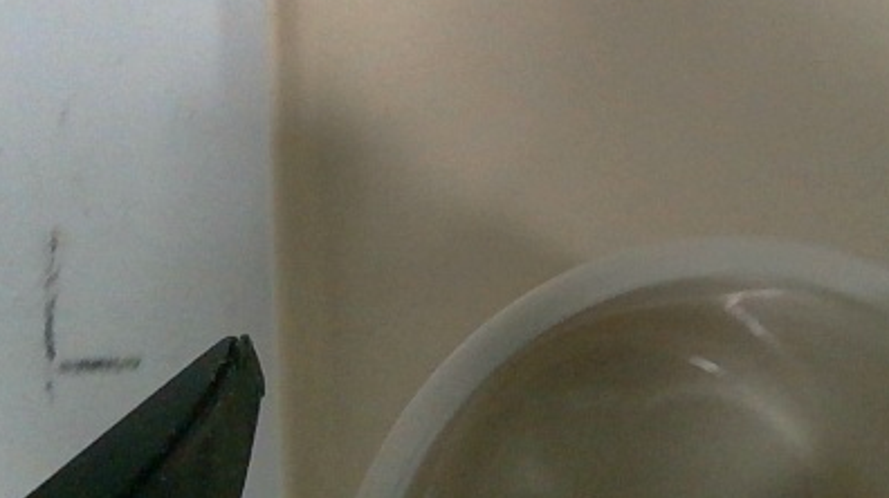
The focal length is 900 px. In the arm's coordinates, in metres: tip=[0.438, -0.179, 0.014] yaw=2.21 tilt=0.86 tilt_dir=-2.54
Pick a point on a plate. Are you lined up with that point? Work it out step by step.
Plate: pixel (706, 54)
Where the gripper would land, going straight down: (544, 397)
Error right in the picture: about 0.036 m
Error up in the picture: about 0.075 m
Picture right, in the arm's axes = (cos(yaw), sin(yaw)) = (cos(2.21), sin(2.21)) = (-0.597, 0.803)
Picture up, in the arm's axes = (-sin(yaw), cos(yaw)) = (-0.803, -0.597)
Move = error right * picture right + error up * picture up = 0.036 * (-0.597, 0.803) + 0.075 * (-0.803, -0.597) = (-0.082, -0.016) m
Goal = tip + move = (0.438, -0.179) + (-0.082, -0.016) = (0.356, -0.195) m
Length of the move = sqrt((-0.082)^2 + (-0.016)^2) = 0.084 m
Lined up (within 0.02 m)? 0.084 >= 0.02, so no
